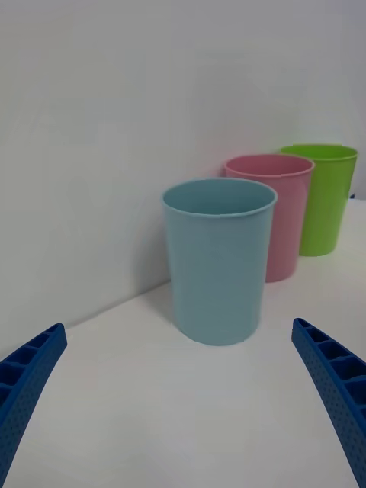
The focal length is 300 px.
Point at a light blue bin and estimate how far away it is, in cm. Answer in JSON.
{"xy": [216, 268], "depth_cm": 39.4}
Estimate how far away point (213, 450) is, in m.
0.326
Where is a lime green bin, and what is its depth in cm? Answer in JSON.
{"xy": [323, 197], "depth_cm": 60.8}
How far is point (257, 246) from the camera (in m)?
0.401
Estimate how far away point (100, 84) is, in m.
0.427
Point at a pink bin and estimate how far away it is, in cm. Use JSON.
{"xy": [284, 213], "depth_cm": 53.3}
